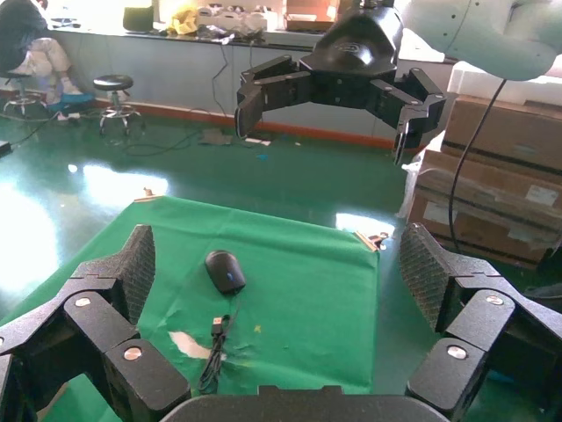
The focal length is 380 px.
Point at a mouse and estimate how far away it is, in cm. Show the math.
Position in the image: (223, 270)
Opposite edges: (210, 279), (239, 264)
Size in pixels = √((239 - 210)² + (279 - 264)²) = 33 px
True size ≈ 5.8 cm
Distance = focal length · true size / size in pixels = 380 · 5.8 / 33 = 66.8 cm
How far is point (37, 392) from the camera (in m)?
0.097
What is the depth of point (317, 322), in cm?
63.1
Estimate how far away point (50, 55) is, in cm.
246.5
